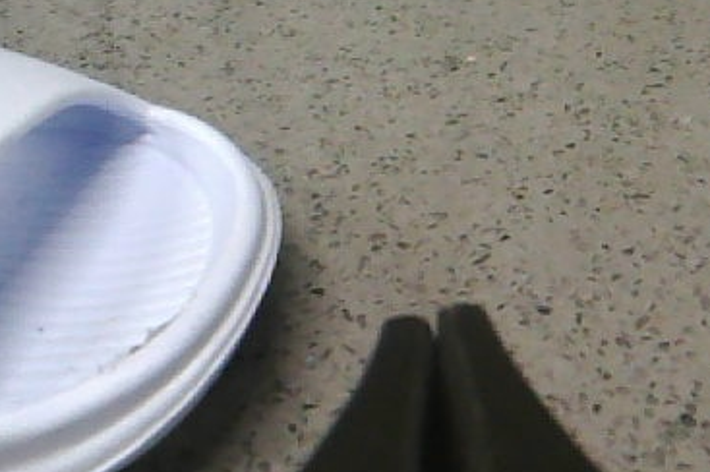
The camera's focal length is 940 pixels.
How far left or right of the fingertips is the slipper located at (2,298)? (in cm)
left 7.3 cm
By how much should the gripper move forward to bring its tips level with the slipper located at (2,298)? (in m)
0.043 m
